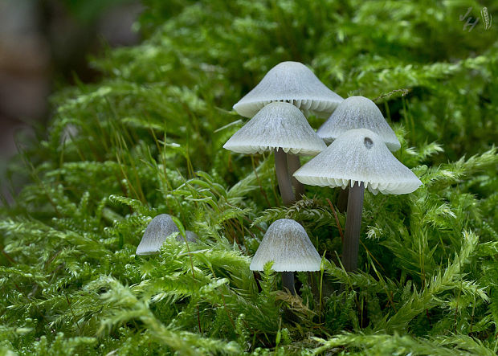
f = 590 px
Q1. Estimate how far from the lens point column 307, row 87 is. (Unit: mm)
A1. 106 millimeters

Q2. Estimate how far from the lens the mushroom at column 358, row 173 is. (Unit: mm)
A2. 88 millimeters

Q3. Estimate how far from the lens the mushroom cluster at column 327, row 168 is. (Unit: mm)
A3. 89 millimeters

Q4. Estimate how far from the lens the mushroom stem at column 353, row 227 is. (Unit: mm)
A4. 96 millimeters

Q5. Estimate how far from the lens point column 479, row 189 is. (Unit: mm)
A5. 122 millimeters

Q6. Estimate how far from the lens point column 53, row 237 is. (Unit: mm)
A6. 115 millimeters

